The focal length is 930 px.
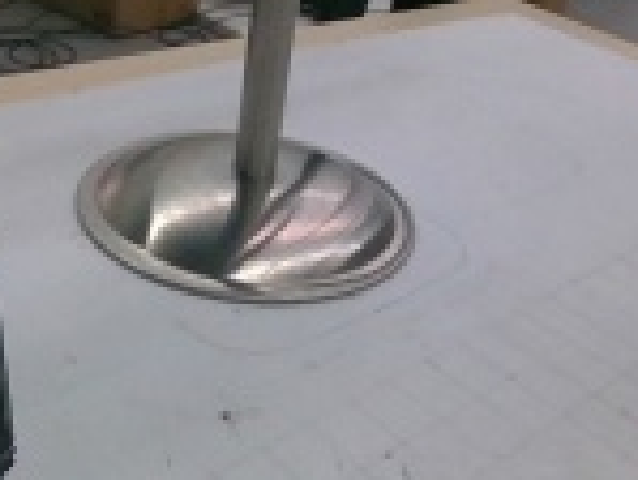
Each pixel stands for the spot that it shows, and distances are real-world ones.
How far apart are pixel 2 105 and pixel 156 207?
0.13m

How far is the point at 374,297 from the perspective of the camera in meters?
0.37

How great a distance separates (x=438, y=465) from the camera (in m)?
0.29

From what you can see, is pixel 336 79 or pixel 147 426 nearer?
pixel 147 426

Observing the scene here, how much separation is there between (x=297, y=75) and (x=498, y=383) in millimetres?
288

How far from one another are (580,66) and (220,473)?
1.593ft

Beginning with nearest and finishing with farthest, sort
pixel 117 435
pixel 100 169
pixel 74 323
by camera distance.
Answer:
pixel 117 435, pixel 74 323, pixel 100 169

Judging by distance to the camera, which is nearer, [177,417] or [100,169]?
[177,417]

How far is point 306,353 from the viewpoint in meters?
0.33

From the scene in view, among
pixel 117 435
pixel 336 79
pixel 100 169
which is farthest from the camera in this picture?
pixel 336 79

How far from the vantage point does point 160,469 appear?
0.28m

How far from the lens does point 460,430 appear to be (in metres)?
0.31

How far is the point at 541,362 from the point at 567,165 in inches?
7.53

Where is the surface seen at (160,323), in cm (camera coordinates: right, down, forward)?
(-5.7, 3.0, 33.5)

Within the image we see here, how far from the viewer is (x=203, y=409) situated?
30.0cm

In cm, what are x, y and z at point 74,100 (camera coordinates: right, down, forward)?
(-13.0, -7.4, 49.1)

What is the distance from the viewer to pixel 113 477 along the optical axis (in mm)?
269

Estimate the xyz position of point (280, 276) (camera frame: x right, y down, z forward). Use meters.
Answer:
(-0.015, 0.014, 0.366)

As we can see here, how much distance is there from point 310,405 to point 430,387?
46mm

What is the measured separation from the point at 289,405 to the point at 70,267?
10.8cm

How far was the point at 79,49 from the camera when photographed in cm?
219.3

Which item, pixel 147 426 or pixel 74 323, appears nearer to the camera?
pixel 147 426

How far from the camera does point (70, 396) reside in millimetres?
296
